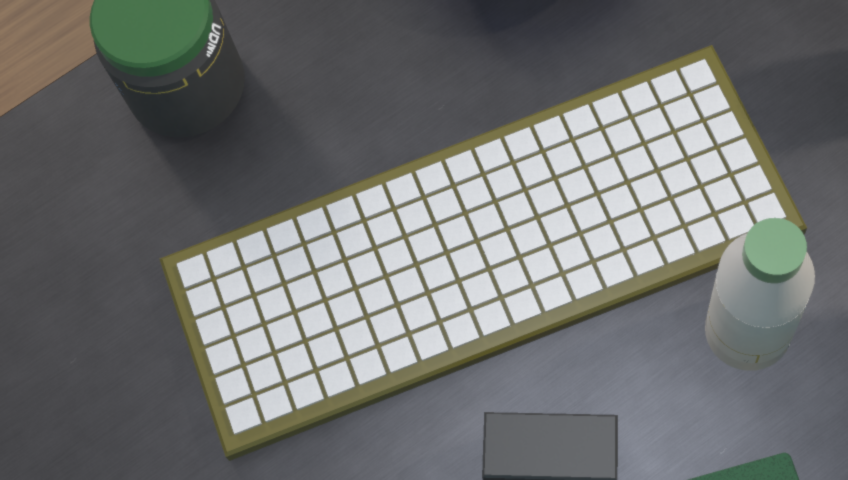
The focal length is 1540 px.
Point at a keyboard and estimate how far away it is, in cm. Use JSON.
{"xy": [472, 250], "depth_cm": 89.5}
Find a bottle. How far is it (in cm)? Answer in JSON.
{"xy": [759, 295], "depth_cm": 77.4}
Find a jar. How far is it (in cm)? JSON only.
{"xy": [169, 62], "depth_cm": 87.4}
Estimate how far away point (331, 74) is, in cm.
96.6
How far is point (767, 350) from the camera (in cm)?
83.7
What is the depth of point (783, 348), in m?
0.850
